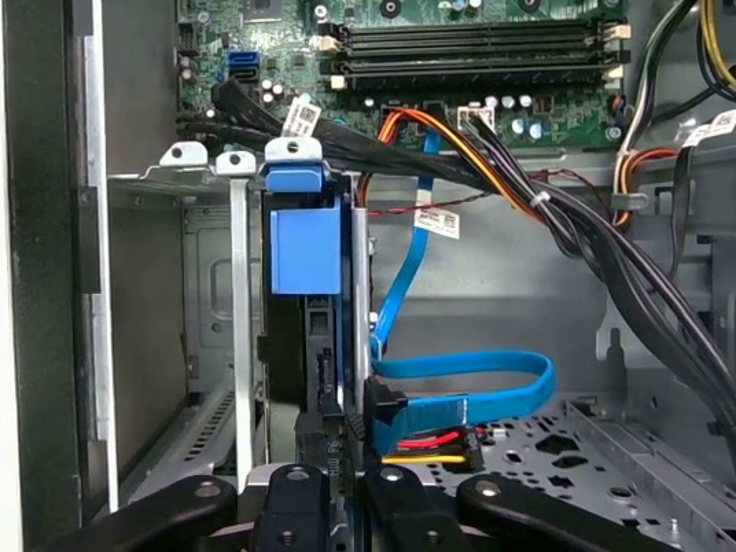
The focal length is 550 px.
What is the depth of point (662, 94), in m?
0.300
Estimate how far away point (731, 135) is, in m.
0.214
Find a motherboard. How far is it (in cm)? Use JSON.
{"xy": [368, 3], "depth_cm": 30.6}
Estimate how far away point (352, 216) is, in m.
0.180
